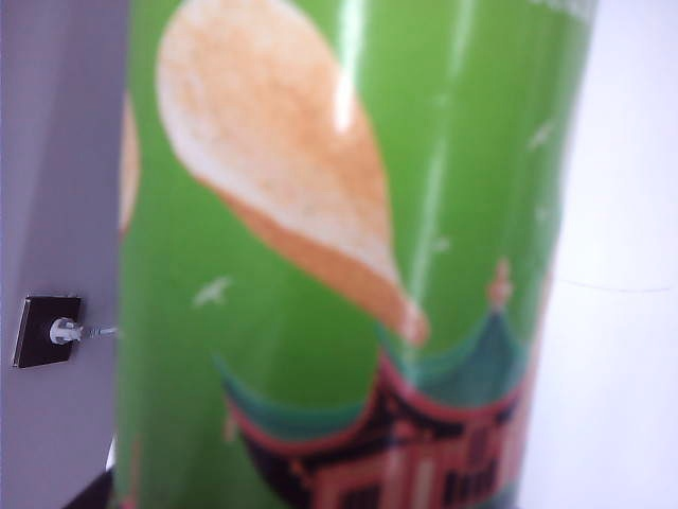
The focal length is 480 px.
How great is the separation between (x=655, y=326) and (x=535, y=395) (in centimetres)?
5.6

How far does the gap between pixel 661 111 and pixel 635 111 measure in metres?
0.010

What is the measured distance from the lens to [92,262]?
0.687 m

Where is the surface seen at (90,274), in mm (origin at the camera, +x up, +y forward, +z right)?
(-26, 688, -366)

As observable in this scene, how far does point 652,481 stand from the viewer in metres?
0.195

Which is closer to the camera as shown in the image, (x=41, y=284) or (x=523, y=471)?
(x=523, y=471)

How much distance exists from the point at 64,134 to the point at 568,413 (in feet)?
2.120

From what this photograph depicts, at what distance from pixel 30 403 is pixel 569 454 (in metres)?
0.662

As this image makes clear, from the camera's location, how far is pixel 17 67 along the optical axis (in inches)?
21.04

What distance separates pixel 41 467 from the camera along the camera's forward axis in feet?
2.147

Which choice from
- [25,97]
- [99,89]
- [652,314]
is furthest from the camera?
[99,89]

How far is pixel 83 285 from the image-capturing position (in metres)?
0.678

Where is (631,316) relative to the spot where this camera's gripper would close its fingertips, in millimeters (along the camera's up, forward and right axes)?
(12, 108, 128)

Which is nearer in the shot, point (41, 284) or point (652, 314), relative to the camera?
point (652, 314)

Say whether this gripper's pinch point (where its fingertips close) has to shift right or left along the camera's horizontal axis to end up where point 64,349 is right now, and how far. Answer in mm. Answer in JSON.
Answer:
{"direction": "left", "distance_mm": 374}

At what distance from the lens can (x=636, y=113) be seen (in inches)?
8.27

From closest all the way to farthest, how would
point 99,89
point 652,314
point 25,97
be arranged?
point 652,314
point 25,97
point 99,89

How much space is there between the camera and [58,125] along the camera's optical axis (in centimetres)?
60.1

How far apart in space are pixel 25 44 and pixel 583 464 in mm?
658

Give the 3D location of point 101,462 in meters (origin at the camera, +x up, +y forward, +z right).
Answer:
(-0.331, 0.772, -0.394)

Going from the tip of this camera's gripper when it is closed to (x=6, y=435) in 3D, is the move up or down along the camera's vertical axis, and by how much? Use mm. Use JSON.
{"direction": "down", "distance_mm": 184}

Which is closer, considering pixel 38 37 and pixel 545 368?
pixel 545 368

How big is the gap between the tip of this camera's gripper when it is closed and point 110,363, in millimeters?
769

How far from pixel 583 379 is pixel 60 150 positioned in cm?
64.2

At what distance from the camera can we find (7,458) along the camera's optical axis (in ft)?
1.959

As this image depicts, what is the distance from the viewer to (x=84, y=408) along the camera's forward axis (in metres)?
0.717

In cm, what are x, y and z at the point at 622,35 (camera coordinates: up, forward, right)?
(9.8, 21.4, 12.2)
